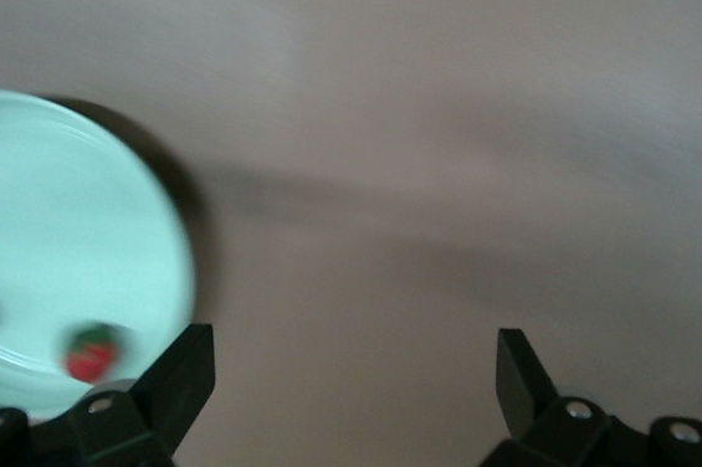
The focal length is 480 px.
(1) Which way is the small red strawberry @ (91, 354), left or right of the gripper jaws?
Solution: left
(2) need to line up on the pale mint-green plate @ (86, 237), how much each way
(in cm) Leave out the unit. Use signs: + is left and up.
Solution: [17.4, 1.2]
(3) How much further along its pointing direction must the tool tip go to reach the level of the pale mint-green plate @ (86, 237), in cm? Leave out the unit.
Solution: 13.0
(4) How far should I advance the hand so its fingertips are level with the small red strawberry @ (91, 354), in cm? Leave out the unit.
Solution: 12.0
